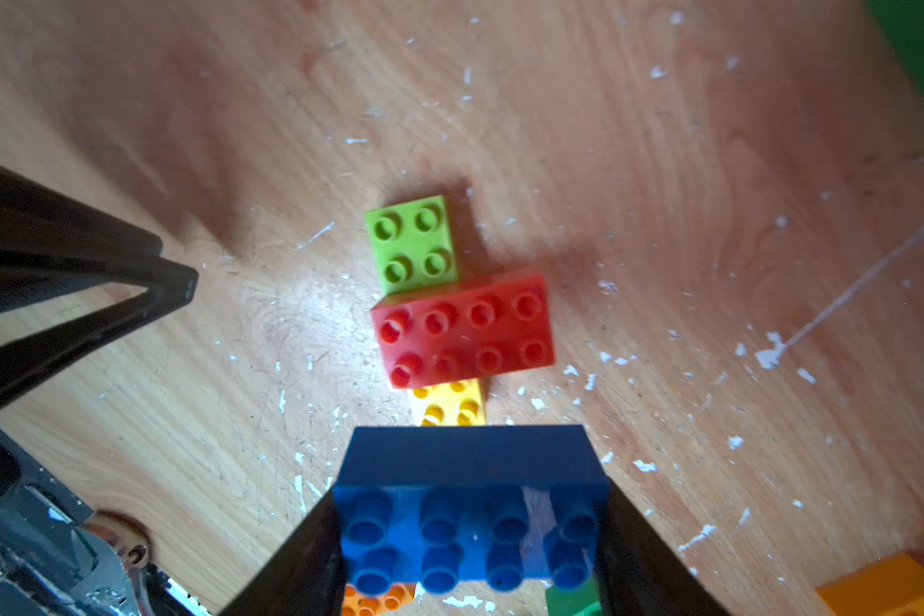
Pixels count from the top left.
Would you say the yellow brick located at (450, 403) is less than 2.6 centimeters from the gripper's fingertips?
no
Is the blue lego brick located at (522, 488) positioned to the left or right of the gripper in this frame?
right
